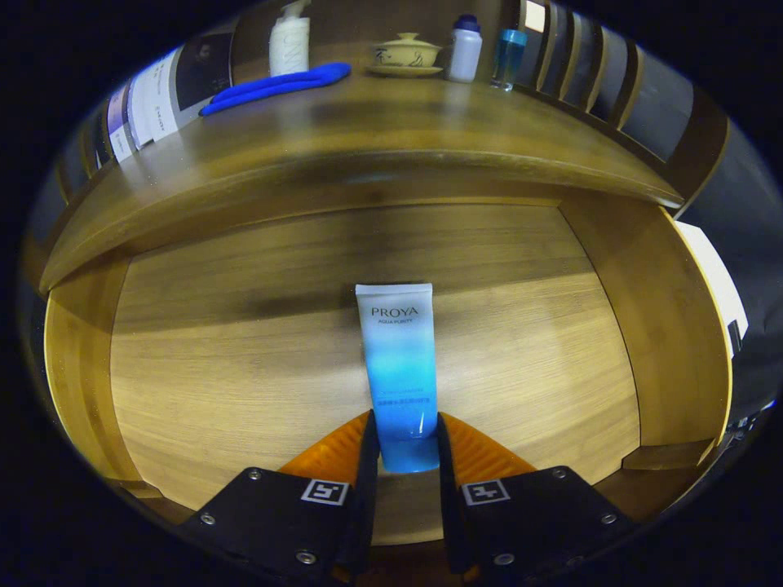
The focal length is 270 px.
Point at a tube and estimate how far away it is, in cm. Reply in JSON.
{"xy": [400, 366], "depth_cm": 12.4}
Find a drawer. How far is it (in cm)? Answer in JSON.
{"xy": [202, 366], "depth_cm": 15.3}
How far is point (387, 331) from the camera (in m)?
0.123
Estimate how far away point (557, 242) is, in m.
0.230
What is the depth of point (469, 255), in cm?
21.4
